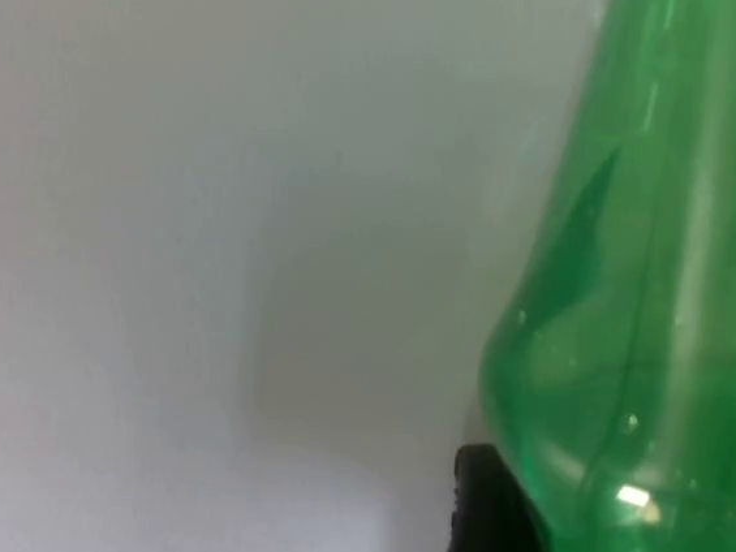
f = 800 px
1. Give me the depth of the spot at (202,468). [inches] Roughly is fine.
The depth is 5 in.
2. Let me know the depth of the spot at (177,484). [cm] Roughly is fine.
About 13 cm.
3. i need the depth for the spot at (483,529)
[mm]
Close to 90 mm.
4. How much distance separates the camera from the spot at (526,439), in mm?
I'd say 135 mm.
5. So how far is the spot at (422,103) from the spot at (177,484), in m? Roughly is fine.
Best guess: 0.07 m.
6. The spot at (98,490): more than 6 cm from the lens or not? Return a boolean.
true
